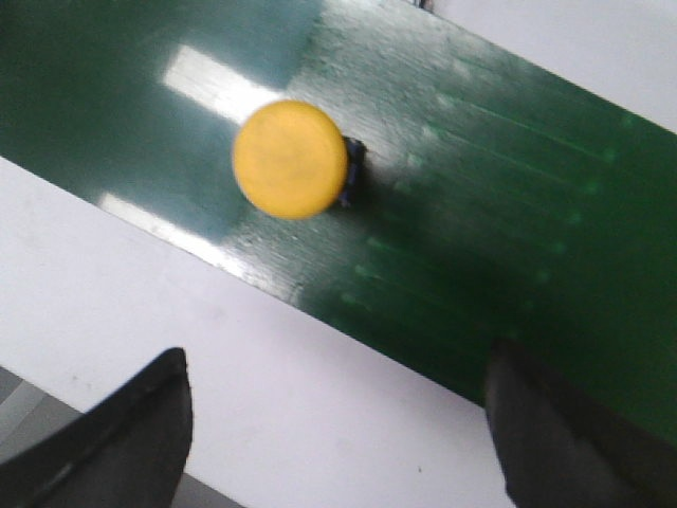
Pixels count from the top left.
(1) Along the viewing direction, how far away is pixel column 431, row 19? No need to be exact.
Solution: 9 inches
(2) Along the viewing direction, how far away is pixel column 187, row 330? No need to be exact.
Solution: 13 inches
(3) Along the viewing direction, how far away is pixel column 261, row 363? No need to be exact.
Solution: 13 inches
(4) Along the viewing direction, how far away is pixel column 263, row 355? No need to be exact.
Solution: 13 inches
(5) Along the viewing direction, how far away is pixel column 203, row 481? No need to be exact.
Solution: 13 inches
